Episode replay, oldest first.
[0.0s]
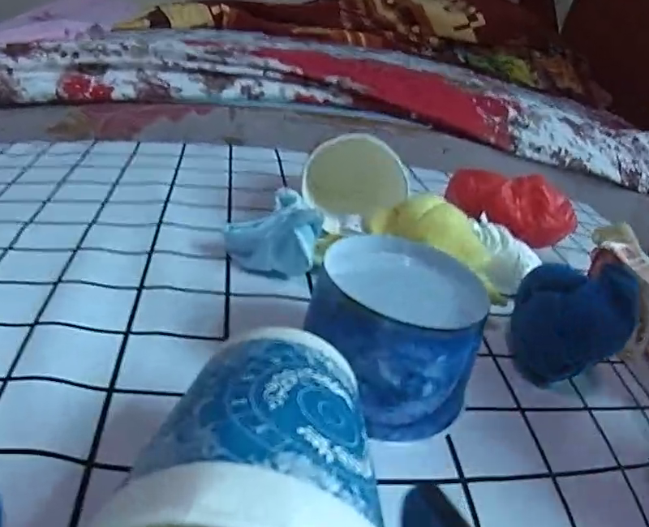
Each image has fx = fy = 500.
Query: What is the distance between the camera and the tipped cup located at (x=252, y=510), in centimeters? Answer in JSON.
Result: {"value_cm": 7.3}
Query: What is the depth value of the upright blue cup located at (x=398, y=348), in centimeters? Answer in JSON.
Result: {"value_cm": 16.8}
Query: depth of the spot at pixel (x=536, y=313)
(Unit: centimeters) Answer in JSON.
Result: {"value_cm": 22.8}
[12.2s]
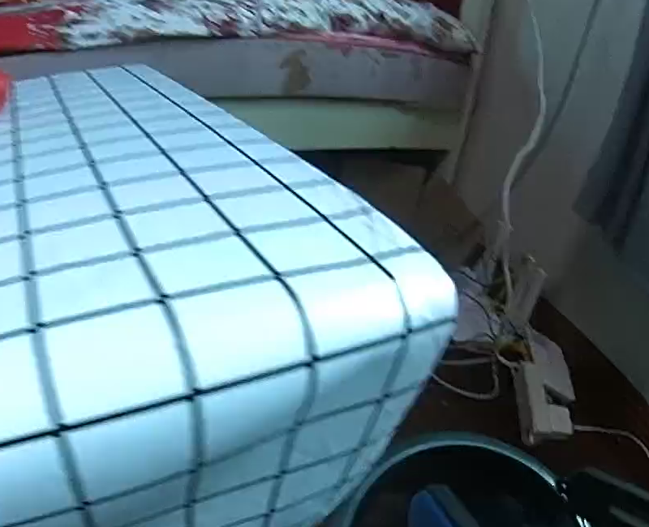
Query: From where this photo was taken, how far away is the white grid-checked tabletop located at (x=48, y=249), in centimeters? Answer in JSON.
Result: {"value_cm": 18.9}
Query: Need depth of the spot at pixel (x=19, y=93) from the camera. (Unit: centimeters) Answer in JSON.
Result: {"value_cm": 43.8}
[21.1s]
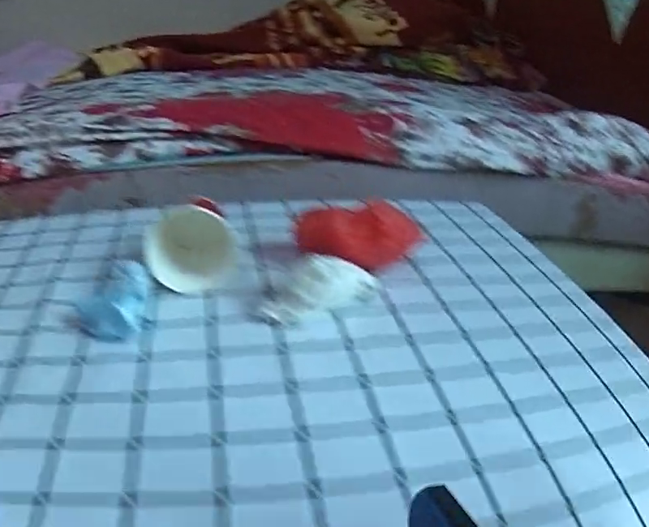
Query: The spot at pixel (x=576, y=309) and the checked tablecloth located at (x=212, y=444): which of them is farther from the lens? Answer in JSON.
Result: {"value": "spot at pixel (x=576, y=309)"}
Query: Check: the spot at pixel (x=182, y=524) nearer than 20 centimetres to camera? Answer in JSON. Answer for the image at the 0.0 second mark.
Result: {"value": true}
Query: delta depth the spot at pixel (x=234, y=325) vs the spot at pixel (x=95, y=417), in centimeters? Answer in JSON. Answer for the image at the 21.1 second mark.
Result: {"value_cm": 9.4}
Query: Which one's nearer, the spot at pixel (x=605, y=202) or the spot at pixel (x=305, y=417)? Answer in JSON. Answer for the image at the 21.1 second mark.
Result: {"value": "spot at pixel (x=305, y=417)"}
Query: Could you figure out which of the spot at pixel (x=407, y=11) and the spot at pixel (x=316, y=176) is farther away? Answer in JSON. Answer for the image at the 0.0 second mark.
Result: {"value": "spot at pixel (x=407, y=11)"}
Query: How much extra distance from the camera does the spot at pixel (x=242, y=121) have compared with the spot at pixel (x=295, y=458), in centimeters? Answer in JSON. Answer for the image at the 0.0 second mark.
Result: {"value_cm": 44.6}
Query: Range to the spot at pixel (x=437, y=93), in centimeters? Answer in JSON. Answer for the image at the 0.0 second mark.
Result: {"value_cm": 59.8}
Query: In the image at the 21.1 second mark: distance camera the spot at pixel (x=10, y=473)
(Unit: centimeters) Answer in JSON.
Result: {"value_cm": 20.2}
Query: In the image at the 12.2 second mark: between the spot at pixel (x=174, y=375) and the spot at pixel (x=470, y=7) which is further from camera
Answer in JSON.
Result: {"value": "spot at pixel (x=470, y=7)"}
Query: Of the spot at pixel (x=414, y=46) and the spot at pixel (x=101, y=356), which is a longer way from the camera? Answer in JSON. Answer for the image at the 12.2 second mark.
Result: {"value": "spot at pixel (x=414, y=46)"}
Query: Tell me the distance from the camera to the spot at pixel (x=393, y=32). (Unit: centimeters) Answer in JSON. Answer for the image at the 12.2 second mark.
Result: {"value_cm": 86.0}
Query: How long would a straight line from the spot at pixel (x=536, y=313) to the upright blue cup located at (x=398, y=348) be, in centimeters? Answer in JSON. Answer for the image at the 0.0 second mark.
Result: {"value_cm": 10.0}
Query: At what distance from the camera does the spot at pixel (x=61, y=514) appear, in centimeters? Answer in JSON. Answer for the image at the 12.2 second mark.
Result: {"value_cm": 14.1}
